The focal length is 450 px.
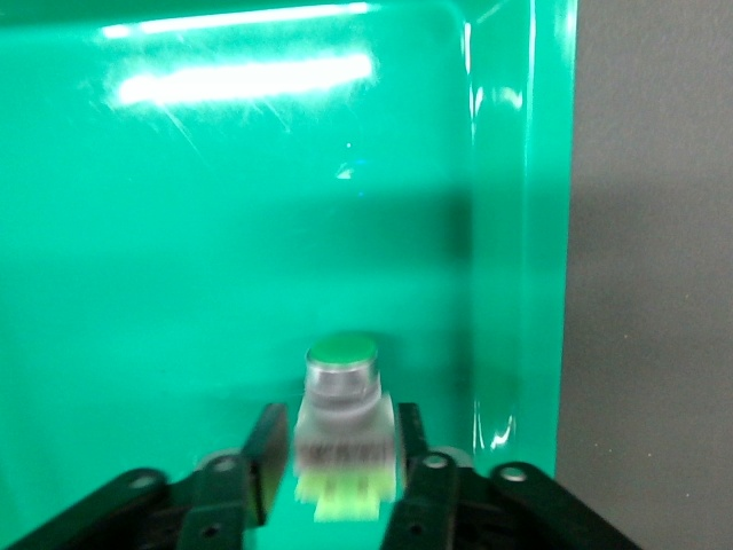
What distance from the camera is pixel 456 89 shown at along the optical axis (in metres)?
0.15

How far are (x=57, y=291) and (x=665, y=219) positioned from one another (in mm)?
238

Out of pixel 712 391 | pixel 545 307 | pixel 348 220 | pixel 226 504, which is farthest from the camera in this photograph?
pixel 712 391

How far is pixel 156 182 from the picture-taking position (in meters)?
0.16

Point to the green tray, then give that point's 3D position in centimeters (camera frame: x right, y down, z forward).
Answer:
[229, 229], at (-5.3, -1.9, 16.8)

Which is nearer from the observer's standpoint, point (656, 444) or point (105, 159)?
point (105, 159)

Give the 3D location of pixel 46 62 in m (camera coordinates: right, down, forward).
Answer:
(-0.111, -0.075, 0.151)

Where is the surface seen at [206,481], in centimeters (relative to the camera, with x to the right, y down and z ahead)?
(-4.1, 5.0, 11.0)

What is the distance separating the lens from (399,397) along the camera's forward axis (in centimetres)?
18.8

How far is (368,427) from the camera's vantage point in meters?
0.16

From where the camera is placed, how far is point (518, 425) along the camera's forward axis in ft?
0.52

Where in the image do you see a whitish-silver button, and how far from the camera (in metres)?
(341, 384), 0.152 metres

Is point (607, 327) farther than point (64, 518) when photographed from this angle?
Yes

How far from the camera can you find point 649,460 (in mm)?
198

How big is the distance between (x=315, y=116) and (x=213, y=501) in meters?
0.12

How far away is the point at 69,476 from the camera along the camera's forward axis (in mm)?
201

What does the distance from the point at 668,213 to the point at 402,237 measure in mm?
101

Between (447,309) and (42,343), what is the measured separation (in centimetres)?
16.7

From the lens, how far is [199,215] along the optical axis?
0.17 metres
